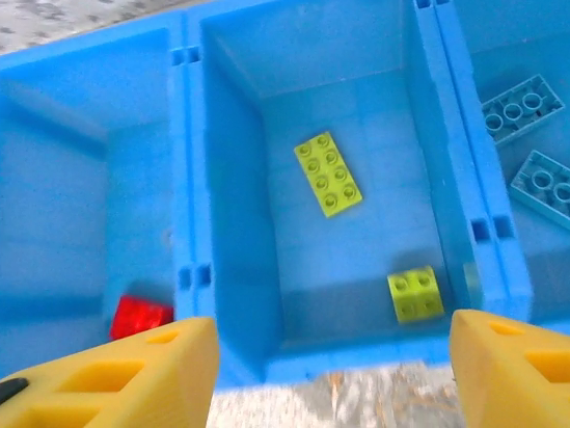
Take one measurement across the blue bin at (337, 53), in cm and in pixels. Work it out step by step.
Physical size ~ 15.0 cm
Edge pixels: (193, 215), (468, 145)
Size in pixels = sqrt((468 - 193)**2 + (215 - 145)**2) = 284 px
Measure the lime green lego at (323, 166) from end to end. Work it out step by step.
Physical size ~ 6.4 cm
Edge pixels: (310, 139), (345, 209)
Size in pixels = sqrt((345 - 310)**2 + (209 - 139)**2) = 78 px
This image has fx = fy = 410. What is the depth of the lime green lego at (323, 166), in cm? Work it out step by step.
Distance from the camera = focal length * physical size / size in pixels = 410 * 6.4 / 78 = 33.6 cm
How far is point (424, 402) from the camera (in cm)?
27.8
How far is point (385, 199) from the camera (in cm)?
31.5
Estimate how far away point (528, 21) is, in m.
0.300
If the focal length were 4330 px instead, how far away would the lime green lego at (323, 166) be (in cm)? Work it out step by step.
Distance from the camera = focal length * physical size / size in pixels = 4330 * 6.4 / 78 = 355.3 cm
